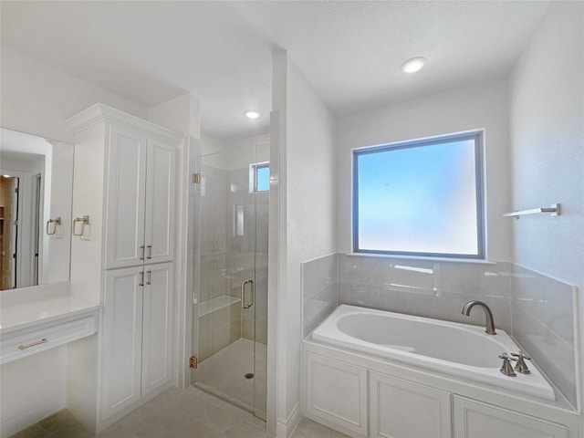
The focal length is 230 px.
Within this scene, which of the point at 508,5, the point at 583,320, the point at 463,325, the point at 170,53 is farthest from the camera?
the point at 463,325

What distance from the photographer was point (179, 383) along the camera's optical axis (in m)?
2.10

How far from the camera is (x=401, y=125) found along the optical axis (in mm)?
2344

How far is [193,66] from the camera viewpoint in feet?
5.93

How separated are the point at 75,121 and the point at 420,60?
2664mm

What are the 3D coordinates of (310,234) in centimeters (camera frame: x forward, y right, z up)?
(200, 16, -13)

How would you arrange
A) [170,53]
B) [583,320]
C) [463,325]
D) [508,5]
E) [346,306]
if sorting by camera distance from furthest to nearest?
[346,306] → [463,325] → [170,53] → [508,5] → [583,320]

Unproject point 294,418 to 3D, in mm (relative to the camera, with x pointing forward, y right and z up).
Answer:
(1678, 16, -1425)

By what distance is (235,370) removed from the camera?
2055mm

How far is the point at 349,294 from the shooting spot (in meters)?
2.54

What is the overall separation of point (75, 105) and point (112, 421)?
2442 mm

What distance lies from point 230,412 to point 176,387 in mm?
623

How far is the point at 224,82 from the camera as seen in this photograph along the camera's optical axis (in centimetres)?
203

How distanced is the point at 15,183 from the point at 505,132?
379cm

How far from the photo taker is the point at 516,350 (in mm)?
1642

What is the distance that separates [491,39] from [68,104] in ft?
10.2

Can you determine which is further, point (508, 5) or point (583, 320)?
point (508, 5)

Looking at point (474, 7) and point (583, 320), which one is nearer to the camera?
point (583, 320)

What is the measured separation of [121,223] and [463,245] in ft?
9.58

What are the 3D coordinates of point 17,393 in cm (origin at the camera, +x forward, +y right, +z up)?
(160, -187, -119)

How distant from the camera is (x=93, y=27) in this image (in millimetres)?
1458

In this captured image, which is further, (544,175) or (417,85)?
(417,85)

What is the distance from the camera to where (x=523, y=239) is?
168 cm
